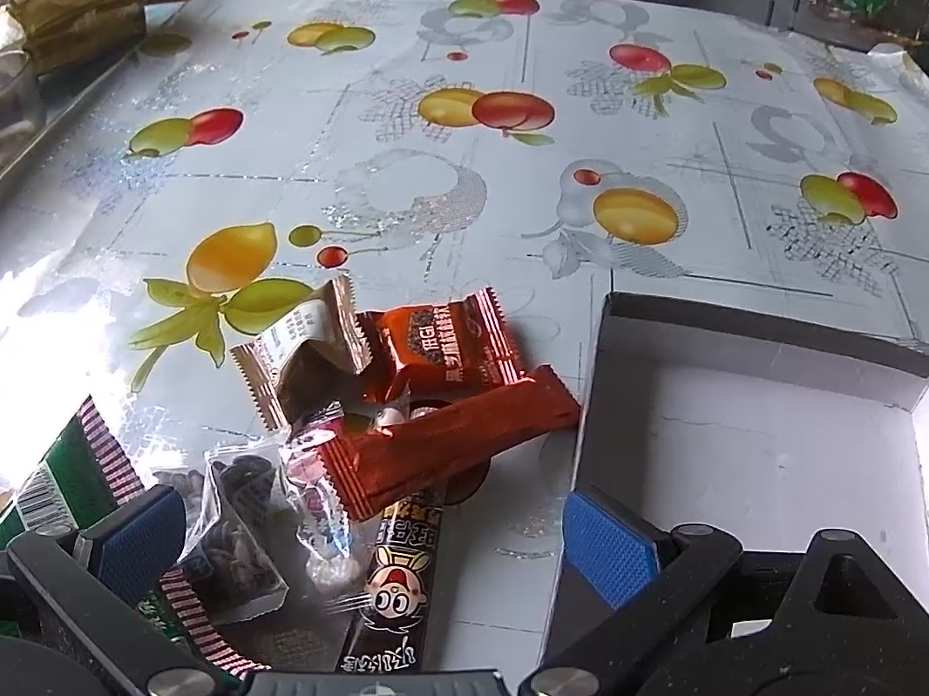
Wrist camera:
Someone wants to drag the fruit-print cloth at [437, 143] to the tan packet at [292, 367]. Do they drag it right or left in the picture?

left

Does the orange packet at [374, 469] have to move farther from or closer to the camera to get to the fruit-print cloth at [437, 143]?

farther

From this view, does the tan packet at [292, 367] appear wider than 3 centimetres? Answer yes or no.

yes

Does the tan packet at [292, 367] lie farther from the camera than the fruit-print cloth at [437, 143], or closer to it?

closer

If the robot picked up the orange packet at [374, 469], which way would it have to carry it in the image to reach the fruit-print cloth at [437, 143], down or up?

up

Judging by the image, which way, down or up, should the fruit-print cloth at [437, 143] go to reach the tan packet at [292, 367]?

down

